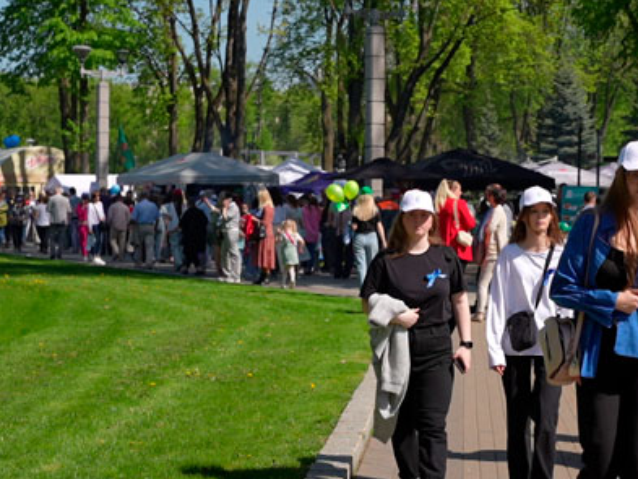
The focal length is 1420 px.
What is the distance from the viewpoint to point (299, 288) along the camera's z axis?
88.1 feet

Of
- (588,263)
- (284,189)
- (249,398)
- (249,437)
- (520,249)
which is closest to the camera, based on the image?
(588,263)

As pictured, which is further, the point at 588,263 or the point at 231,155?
the point at 231,155

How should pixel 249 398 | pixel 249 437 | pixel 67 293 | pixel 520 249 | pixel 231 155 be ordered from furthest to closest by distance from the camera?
pixel 231 155, pixel 67 293, pixel 249 398, pixel 249 437, pixel 520 249

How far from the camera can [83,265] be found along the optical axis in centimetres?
3244

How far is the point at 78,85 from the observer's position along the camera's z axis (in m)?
53.5

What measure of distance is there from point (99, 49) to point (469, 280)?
2355cm

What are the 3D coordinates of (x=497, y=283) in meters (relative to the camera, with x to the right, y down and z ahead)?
(1.00, 0.25, 7.94)

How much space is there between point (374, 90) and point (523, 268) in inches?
719

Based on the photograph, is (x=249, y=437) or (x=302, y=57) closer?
(x=249, y=437)

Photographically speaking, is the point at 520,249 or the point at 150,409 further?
the point at 150,409

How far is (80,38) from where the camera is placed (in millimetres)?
50006

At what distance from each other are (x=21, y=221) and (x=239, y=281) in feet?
44.4

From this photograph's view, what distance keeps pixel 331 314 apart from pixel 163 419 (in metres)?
9.85

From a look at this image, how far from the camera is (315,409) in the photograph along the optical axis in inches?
420

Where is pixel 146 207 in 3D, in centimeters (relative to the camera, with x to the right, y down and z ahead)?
(-383, -72, 3180)

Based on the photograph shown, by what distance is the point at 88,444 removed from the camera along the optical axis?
30.8 feet

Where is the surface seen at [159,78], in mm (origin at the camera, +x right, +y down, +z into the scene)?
(-5823, -5887, 52390)

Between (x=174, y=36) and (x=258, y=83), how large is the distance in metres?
8.96

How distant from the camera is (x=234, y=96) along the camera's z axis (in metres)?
41.2

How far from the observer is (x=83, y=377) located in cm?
1306

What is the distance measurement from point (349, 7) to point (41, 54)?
29.0 m

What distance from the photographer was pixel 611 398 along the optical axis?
571cm
